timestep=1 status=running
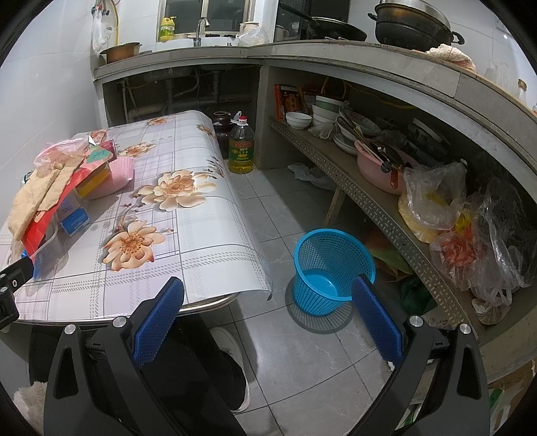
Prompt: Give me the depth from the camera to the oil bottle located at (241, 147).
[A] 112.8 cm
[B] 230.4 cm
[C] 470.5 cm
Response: A

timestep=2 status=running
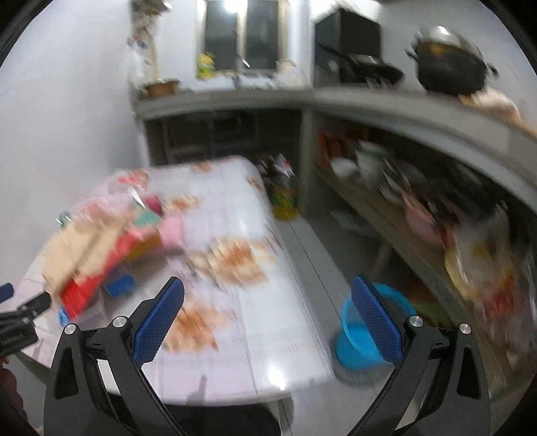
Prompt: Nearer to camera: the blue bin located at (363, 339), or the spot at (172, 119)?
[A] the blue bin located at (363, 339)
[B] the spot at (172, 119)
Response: A

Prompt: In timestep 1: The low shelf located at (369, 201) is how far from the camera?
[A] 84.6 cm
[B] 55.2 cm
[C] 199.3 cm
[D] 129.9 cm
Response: B

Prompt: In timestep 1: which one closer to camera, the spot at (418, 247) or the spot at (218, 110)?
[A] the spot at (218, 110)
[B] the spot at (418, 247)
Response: B

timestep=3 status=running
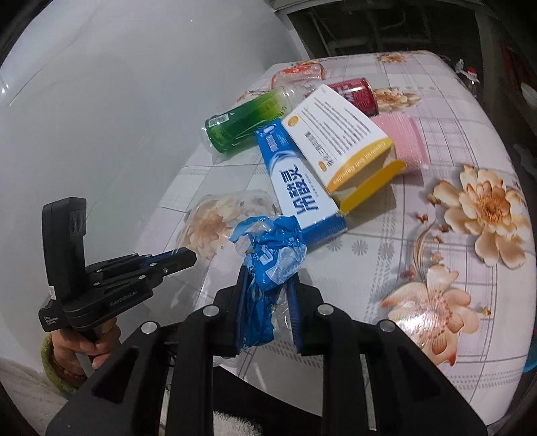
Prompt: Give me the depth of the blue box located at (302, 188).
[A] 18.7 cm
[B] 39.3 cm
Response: A

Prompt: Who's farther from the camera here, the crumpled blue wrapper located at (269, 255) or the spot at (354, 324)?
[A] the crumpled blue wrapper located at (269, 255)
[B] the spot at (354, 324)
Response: A

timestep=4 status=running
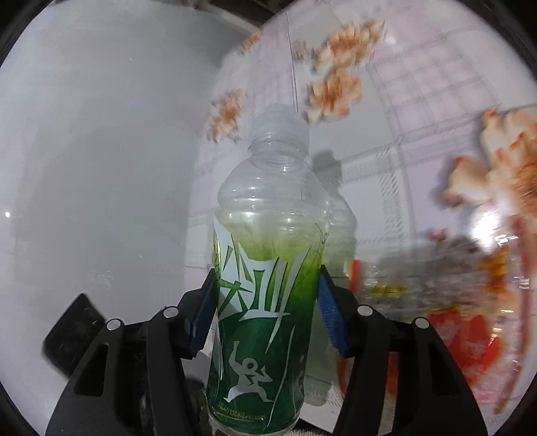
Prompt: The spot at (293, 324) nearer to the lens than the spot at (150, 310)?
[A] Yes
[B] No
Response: A

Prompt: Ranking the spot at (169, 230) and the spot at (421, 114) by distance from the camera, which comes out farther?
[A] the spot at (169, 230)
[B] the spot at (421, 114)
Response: A

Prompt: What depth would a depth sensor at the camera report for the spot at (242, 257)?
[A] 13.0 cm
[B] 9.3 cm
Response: B

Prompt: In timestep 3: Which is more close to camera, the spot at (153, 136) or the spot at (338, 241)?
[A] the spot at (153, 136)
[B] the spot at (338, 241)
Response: B

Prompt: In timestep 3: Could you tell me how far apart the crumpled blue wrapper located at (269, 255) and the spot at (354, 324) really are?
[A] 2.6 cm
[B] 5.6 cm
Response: B

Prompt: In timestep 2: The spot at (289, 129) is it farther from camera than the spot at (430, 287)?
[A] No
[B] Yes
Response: B

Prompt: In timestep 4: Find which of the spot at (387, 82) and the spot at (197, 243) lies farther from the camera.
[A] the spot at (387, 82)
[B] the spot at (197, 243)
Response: B

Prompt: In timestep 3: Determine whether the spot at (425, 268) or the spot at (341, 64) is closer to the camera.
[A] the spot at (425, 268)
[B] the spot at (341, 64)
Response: A

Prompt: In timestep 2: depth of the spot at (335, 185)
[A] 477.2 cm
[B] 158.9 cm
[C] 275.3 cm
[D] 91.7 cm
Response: D

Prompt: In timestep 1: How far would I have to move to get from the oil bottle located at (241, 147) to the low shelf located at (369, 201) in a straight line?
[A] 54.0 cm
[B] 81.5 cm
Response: B

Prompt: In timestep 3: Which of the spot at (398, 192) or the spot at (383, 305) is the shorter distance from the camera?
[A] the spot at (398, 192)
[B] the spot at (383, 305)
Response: B

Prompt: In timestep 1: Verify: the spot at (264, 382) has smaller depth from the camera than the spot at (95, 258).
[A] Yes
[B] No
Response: B

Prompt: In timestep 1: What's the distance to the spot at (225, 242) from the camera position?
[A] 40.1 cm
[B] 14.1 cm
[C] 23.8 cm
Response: C

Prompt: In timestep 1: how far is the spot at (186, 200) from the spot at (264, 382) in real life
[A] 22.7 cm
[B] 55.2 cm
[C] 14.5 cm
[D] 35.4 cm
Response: B

